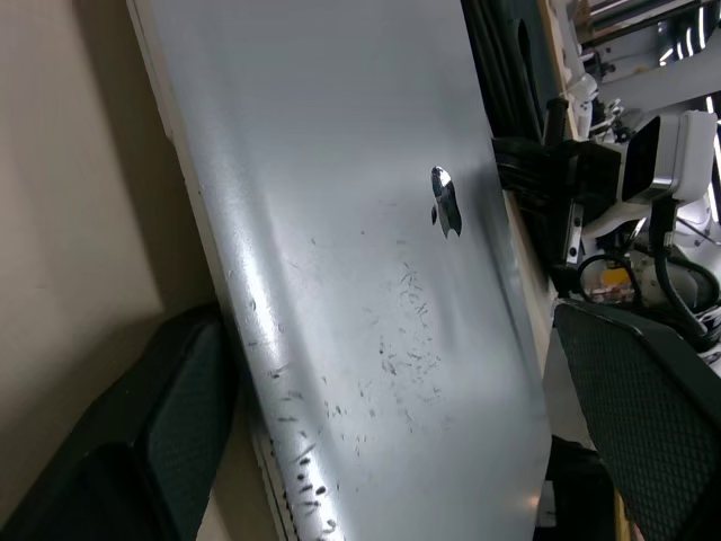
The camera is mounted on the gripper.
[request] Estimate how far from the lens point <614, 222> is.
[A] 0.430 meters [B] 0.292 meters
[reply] B
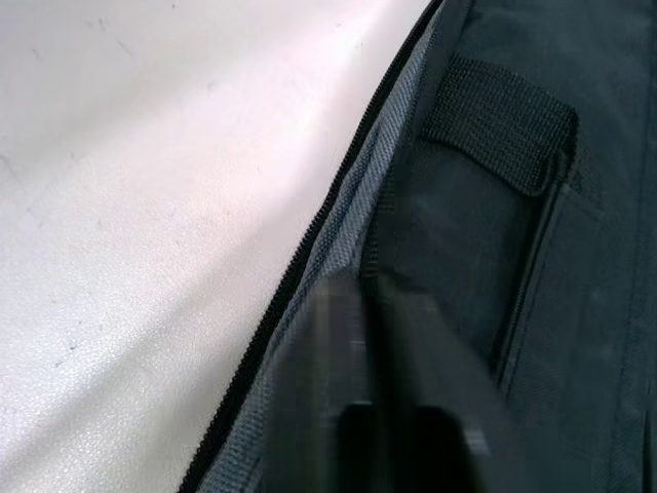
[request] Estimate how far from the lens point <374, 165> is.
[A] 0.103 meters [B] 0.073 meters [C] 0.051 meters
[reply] A
